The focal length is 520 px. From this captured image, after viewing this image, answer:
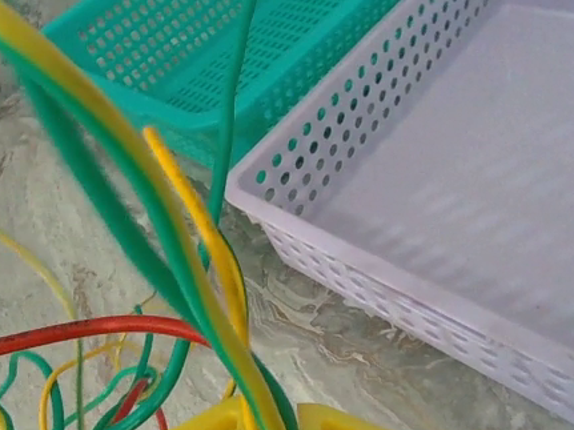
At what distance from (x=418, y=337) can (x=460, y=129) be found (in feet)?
0.552

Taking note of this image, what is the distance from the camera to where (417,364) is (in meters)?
0.280

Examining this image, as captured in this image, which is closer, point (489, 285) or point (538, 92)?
point (489, 285)

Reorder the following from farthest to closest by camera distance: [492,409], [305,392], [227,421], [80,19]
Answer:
[80,19], [305,392], [492,409], [227,421]

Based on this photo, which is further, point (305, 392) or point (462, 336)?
point (305, 392)

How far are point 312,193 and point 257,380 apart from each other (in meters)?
0.284

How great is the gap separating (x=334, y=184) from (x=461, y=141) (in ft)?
0.311

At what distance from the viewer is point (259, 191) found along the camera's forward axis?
307 mm

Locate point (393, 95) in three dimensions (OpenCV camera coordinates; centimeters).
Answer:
(7.7, -8.6, 38.0)

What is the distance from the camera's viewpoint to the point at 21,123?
57.1 centimetres

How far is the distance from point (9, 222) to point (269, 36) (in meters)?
0.306

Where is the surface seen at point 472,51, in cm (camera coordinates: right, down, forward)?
(15.0, -13.3, 42.8)

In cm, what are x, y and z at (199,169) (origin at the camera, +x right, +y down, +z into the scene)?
(-7.3, -3.7, 43.2)

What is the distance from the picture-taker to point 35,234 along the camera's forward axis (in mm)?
440

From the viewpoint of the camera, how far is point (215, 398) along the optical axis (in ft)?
0.978

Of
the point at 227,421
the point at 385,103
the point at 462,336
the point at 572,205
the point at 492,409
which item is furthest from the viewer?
the point at 385,103

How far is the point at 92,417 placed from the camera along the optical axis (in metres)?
0.312

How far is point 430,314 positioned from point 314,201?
0.137 meters

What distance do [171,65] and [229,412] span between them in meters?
0.484

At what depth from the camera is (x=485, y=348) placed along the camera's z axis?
0.760ft

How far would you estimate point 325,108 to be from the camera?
328 millimetres

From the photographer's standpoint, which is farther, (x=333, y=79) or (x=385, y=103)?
(x=385, y=103)

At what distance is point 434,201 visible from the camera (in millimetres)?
342
